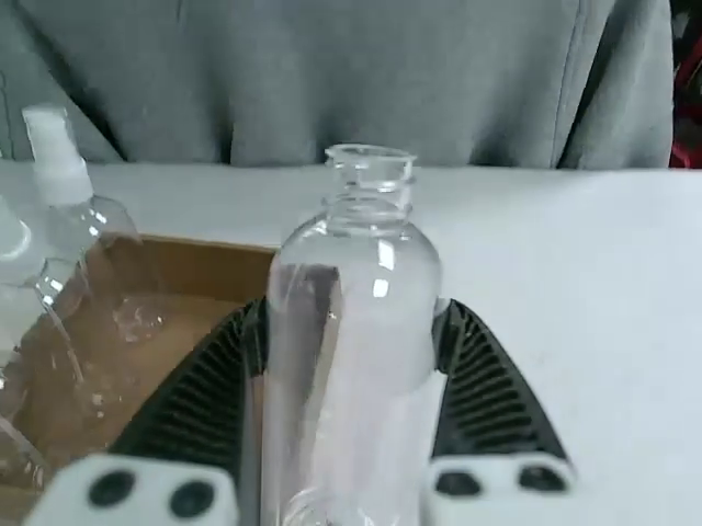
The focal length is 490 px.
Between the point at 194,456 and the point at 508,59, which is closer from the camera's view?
the point at 194,456

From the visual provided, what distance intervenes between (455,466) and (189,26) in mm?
327

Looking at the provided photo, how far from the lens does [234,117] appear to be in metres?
0.377

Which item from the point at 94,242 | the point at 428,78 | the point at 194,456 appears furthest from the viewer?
the point at 428,78

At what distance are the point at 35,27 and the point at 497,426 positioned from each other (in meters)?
0.409

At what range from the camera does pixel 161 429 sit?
0.086m

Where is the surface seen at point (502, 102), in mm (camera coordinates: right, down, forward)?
(104, -117, 359)

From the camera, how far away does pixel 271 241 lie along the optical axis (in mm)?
398

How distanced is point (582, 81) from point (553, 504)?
1.135ft

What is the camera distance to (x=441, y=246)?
389mm

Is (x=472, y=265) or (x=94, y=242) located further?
(x=472, y=265)

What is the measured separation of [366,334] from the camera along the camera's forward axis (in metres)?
0.118

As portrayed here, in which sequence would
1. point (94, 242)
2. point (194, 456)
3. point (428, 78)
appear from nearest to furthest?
point (194, 456)
point (94, 242)
point (428, 78)

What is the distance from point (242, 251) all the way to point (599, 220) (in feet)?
0.949

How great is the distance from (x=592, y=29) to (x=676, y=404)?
0.238m

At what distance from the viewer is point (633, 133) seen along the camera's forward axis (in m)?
0.392

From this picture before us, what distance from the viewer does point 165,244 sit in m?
0.299

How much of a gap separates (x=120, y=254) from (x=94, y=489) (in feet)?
0.752

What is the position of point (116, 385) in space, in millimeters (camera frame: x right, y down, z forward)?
(-148, 74, 302)

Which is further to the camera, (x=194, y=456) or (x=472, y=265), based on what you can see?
(x=472, y=265)

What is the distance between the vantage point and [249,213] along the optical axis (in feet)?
1.372

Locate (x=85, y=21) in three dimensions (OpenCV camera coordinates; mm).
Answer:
(-185, -163, 332)

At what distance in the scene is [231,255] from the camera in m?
0.296
